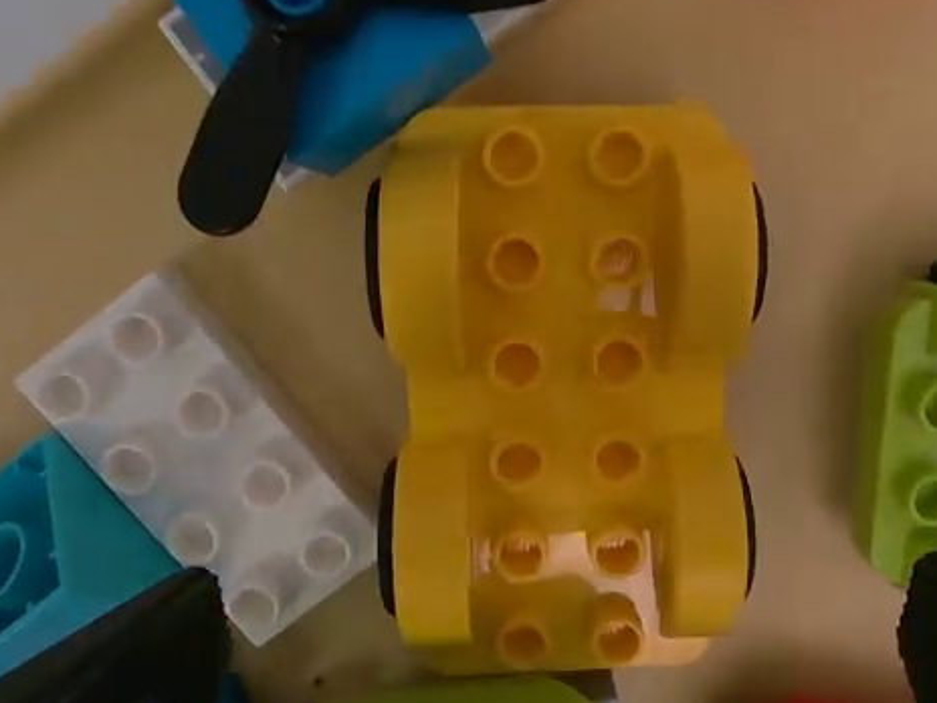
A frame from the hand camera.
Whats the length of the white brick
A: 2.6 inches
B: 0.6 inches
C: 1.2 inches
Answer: A
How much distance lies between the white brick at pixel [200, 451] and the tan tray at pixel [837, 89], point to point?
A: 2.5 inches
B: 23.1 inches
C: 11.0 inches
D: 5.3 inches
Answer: D
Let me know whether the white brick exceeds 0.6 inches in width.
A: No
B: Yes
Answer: B
